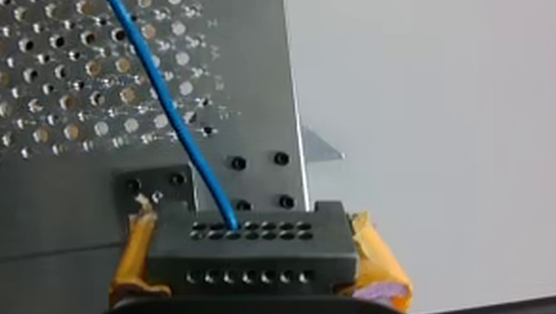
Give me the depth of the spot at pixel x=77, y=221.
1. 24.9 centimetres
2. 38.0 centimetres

2

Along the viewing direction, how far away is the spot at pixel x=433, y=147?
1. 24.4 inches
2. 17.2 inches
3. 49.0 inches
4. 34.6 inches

2

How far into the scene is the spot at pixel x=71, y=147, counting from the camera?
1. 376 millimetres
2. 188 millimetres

1

